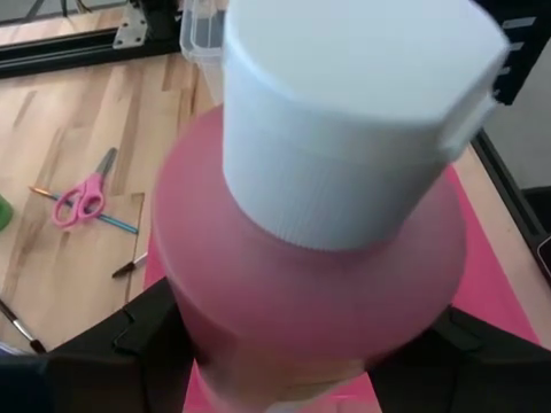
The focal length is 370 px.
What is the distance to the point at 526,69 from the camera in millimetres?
651

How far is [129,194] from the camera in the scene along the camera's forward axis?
0.410 meters

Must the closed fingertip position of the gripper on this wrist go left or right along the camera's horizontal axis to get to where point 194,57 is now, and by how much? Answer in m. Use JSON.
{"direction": "left", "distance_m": 0.067}

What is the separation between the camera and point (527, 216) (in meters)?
0.361

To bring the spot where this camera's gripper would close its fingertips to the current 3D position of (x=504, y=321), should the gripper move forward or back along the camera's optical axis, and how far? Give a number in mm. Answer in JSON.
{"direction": "forward", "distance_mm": 148}

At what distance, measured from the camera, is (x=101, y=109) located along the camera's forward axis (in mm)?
506

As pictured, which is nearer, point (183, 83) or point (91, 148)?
point (91, 148)

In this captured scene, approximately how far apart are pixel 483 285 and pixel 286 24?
29.5 centimetres

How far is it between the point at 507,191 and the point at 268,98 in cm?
41.7

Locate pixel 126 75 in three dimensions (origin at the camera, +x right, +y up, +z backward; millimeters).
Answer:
(-228, 202, -551)

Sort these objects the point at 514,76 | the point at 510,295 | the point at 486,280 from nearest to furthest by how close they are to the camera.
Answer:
the point at 510,295, the point at 486,280, the point at 514,76

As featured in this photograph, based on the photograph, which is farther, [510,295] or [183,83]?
[183,83]

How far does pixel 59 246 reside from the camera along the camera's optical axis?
37.4cm

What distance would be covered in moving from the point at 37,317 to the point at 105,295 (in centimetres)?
6.7

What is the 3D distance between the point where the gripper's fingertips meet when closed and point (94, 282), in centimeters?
30.1

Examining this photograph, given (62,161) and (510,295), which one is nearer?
(510,295)

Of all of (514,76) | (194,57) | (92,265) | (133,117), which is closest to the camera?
(194,57)

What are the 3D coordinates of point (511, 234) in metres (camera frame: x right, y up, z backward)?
(0.211, -0.026, -0.353)

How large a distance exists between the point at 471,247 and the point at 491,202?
0.106 m

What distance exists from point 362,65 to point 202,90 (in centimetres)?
51.8

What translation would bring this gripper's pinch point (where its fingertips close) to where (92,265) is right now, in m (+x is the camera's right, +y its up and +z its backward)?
(-0.185, -0.040, -0.248)

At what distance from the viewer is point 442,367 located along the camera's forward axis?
66mm

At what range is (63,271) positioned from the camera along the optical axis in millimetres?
356

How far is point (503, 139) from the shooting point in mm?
1552

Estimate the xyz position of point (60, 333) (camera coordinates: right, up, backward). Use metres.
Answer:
(-0.195, -0.115, -0.318)

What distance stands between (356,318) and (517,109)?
1.933 m

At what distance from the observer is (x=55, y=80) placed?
558 mm
